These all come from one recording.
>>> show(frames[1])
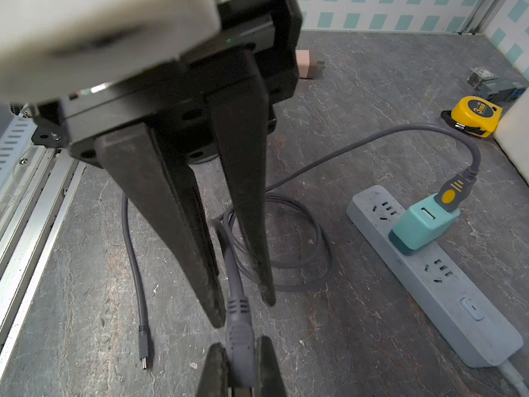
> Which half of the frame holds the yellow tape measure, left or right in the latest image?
right
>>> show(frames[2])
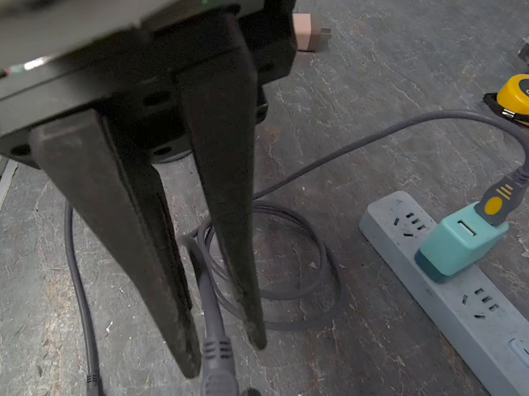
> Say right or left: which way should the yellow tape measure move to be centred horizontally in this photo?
left
